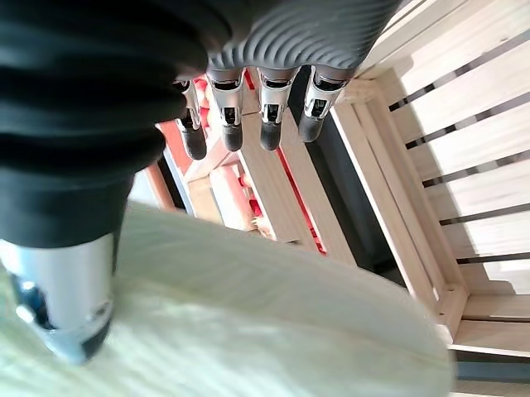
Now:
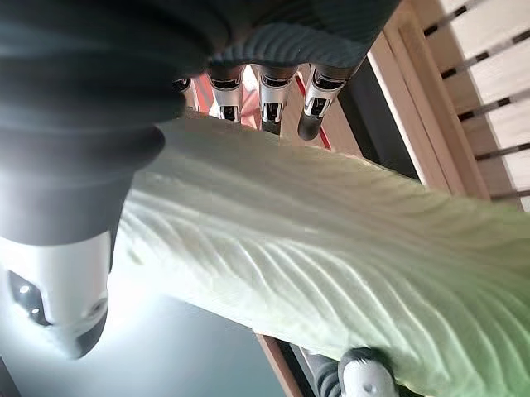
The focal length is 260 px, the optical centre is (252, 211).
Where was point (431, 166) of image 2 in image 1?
[398, 228]
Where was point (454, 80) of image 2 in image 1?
[416, 151]
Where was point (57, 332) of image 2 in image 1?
on the gripper
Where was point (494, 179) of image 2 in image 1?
[458, 243]
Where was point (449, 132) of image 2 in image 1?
[414, 197]
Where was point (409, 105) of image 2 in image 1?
[376, 170]
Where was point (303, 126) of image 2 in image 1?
on the gripper
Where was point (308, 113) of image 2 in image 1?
on the gripper
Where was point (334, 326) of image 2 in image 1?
out of view
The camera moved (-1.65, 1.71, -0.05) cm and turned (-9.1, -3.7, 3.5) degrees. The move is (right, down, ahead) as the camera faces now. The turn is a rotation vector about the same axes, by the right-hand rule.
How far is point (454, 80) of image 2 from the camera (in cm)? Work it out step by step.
Match in image 1: (416, 151)
Lens distortion: small
Without the rotation = (416, 151) rotated by (9.1, 3.7, -3.5) degrees = (445, 90)
Parallax in y = 90 − 80 = 10 px
Pixels from centre = 90 − 211 = -121 px
Depth = (focal length × move down − pixels from centre × move ahead) / parallax = (260 × 1.71 − (-121) × (-0.05)) / 10 = (444.6 − 6.05) / 10 = 438.55 / 10 = 43.9 cm
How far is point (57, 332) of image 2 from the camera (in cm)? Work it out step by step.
Match in image 1: it moves with the camera, so can't triangulate
Depth ≈ 7.1 cm
